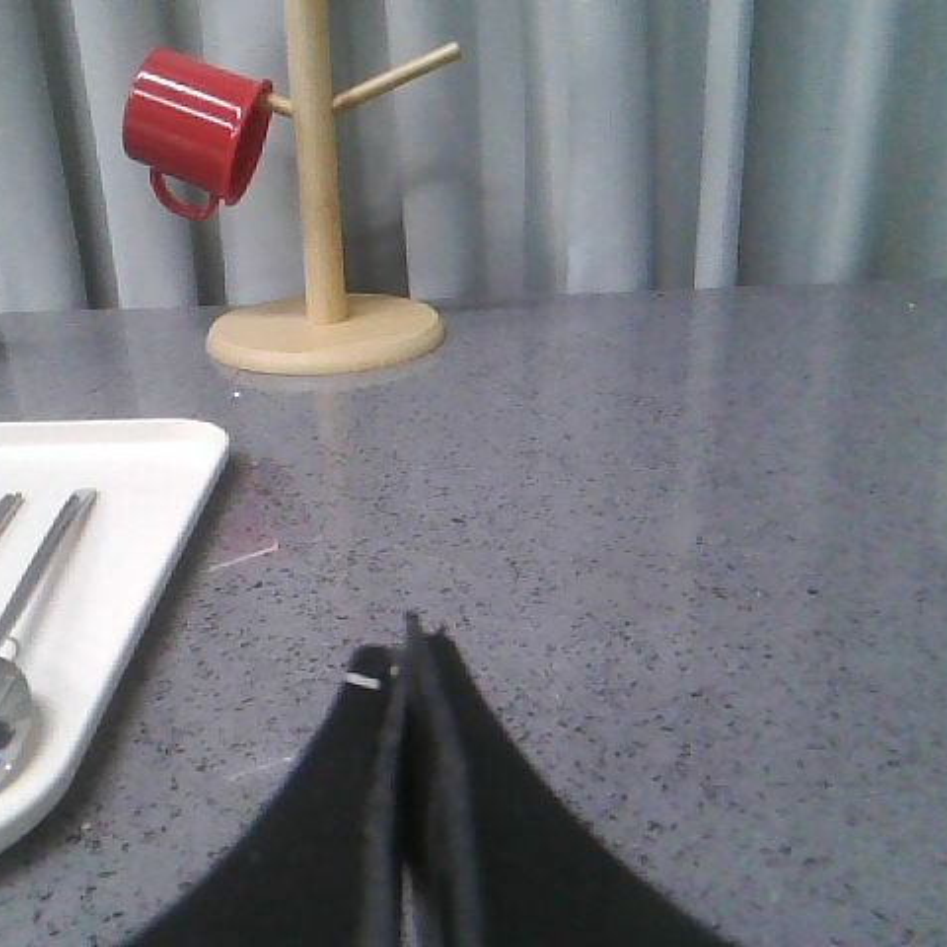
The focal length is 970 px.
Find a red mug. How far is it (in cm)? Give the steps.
Position in the image: (196, 117)
Edges: (167, 208), (213, 65)
Span in pixels = √((213 - 167)² + (208 - 65)²) = 150 px
True span ≈ 9.0 cm
Depth = focal length · true span / span in pixels = 970 · 9.0 / 150 = 58.2 cm
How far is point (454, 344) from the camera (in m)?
0.595
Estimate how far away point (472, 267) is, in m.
0.693
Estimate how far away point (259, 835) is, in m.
0.075
